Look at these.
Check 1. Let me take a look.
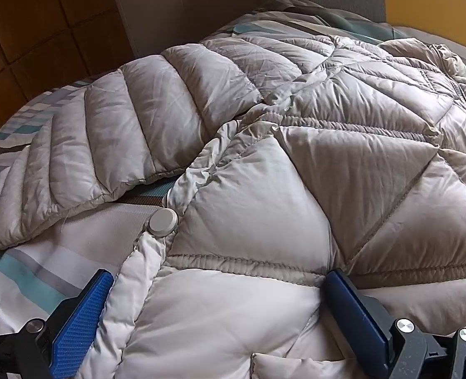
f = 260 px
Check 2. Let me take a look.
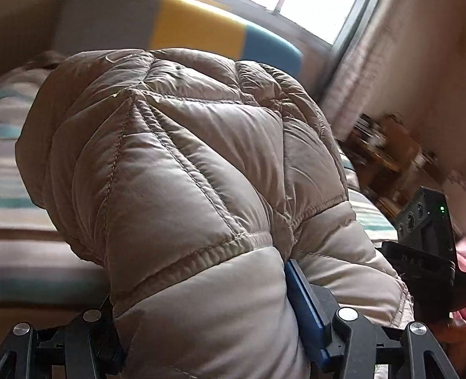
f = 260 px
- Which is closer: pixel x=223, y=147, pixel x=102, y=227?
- Pretty sure it's pixel x=102, y=227.
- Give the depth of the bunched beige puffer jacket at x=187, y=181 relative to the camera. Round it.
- 9 centimeters, roughly.
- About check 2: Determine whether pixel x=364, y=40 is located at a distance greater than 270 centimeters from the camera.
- No.
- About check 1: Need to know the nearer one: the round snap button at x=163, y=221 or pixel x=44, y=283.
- That's the round snap button at x=163, y=221.
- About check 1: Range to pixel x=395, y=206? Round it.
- It's about 10 centimeters away.
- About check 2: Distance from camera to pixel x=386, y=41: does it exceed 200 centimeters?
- No.
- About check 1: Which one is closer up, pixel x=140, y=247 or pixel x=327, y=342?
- Pixel x=327, y=342 is nearer the lens.
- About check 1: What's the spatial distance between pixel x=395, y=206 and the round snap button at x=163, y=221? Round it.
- Approximately 11 centimeters.
